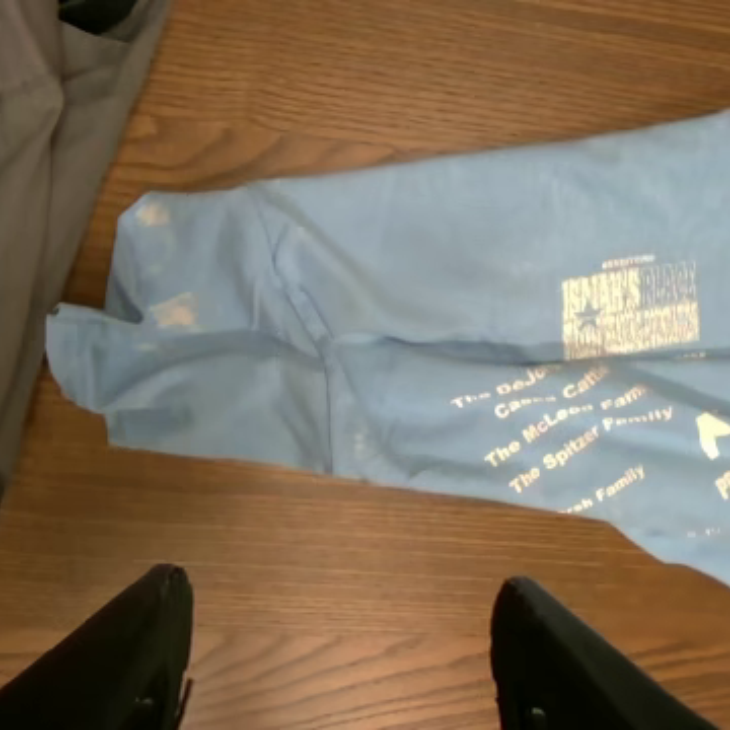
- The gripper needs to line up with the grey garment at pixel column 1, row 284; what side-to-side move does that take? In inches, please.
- Should be 5.6 inches to the left.
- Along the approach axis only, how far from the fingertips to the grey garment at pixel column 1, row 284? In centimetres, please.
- Roughly 18.7 centimetres.
